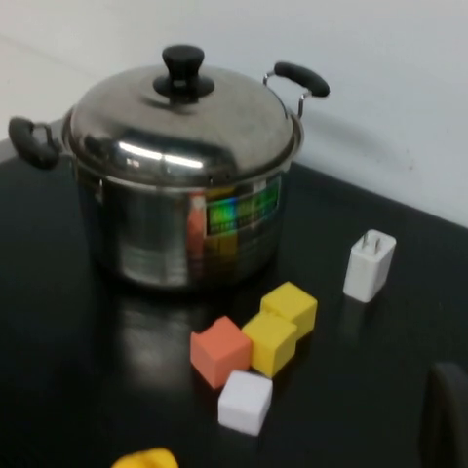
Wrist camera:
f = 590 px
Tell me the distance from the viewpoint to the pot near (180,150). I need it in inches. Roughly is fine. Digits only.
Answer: 19
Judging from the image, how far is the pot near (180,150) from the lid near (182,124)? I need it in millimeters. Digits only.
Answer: 26
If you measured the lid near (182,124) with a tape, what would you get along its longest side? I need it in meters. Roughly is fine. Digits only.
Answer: 0.20
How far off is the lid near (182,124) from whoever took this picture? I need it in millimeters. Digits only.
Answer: 486
